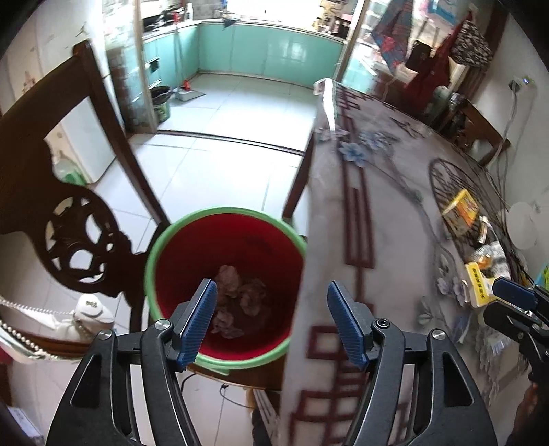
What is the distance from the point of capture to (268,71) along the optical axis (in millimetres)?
2018

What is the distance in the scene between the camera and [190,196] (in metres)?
1.122

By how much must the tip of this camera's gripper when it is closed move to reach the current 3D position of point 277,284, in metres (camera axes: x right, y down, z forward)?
(0.015, 0.097, 0.326)

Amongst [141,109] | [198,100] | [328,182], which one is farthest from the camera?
[198,100]

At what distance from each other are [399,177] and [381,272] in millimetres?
207

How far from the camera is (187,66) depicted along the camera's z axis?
172.0 centimetres

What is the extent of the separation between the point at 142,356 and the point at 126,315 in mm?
1011

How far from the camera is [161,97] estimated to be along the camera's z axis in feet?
4.144

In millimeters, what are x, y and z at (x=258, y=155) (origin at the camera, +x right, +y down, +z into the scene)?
(-81, -469, 1359)

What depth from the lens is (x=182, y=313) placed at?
0.085 meters

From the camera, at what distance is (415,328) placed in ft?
0.636

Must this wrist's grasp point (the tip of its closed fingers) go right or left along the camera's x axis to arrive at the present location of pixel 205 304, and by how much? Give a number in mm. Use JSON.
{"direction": "left", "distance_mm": 33}

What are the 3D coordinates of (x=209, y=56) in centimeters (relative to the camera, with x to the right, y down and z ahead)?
(-74.0, -203.6, 185.0)

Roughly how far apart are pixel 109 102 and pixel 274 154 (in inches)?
48.44

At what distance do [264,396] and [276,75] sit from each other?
276.1 centimetres

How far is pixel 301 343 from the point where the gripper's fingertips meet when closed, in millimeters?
111

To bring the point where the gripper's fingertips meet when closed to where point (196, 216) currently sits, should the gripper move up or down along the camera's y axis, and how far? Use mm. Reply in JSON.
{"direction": "up", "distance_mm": 49}

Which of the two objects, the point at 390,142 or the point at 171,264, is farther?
the point at 390,142

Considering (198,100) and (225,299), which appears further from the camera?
(198,100)

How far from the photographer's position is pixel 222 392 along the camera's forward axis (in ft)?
2.163

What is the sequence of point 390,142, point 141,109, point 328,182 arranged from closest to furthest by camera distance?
point 328,182 → point 390,142 → point 141,109

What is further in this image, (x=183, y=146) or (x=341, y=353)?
(x=183, y=146)

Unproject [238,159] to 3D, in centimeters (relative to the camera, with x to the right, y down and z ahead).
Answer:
(-20.6, -43.3, 131.7)

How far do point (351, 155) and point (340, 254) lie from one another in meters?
0.194

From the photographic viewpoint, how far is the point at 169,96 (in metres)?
1.336

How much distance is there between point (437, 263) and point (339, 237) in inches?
7.26

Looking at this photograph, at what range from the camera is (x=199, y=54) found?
1.813 metres
